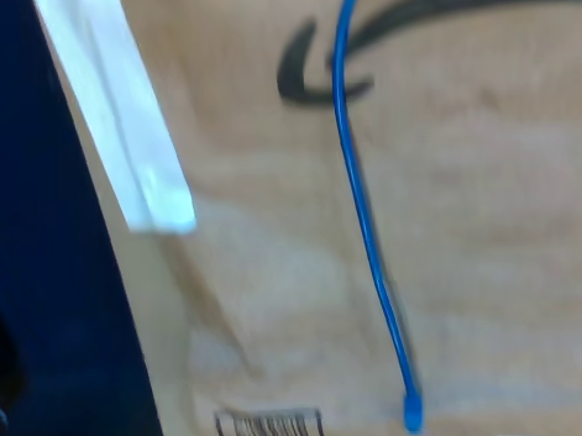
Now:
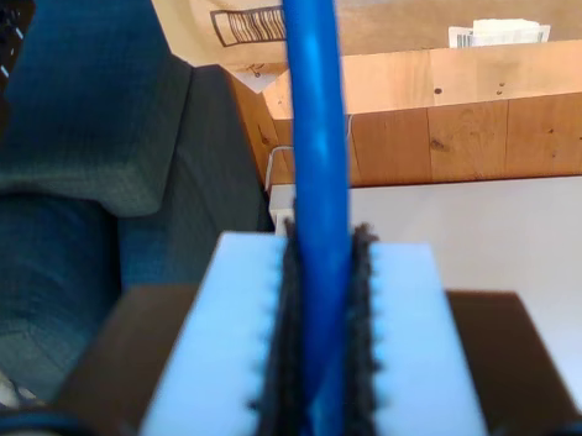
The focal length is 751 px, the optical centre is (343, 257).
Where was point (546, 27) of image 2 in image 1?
out of view
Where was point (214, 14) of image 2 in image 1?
[218, 413]
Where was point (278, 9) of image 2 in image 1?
[289, 416]
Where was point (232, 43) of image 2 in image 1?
out of view
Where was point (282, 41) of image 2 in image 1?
out of view
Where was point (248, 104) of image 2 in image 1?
hidden
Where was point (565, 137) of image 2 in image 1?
out of view
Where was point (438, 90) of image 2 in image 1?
out of view
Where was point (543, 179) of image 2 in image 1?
out of view
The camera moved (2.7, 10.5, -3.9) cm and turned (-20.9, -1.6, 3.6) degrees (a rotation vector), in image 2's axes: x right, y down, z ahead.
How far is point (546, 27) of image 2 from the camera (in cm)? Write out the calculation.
Match in image 1: out of view, so can't triangulate
Depth ≈ 58.7 cm
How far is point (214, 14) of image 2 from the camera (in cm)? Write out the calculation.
Match in image 1: (218, 413)
Lens distortion: small
Corrected for the turn = (218, 413) rotated by (20.9, 1.6, -3.6) degrees = (242, 143)
Parallax in y = 143 - 14 = 129 px
Pixels from centre = 143 - 257 = -114 px
Depth = (focal length · move down - pixels from centre · move ahead) / parallax = (751 · 10.5 - (-114) · (-3.9)) / 129 = (7885.5 - 444.6) / 129 = 7440.9 / 129 = 57.7 cm
